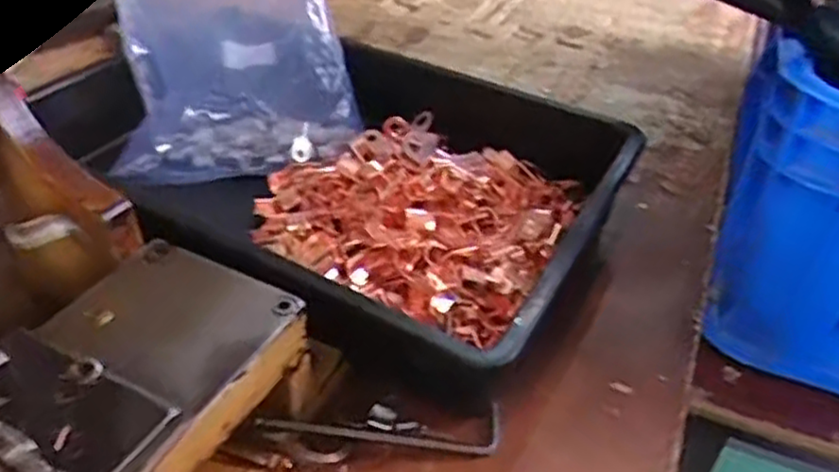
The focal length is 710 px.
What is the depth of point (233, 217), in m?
0.423
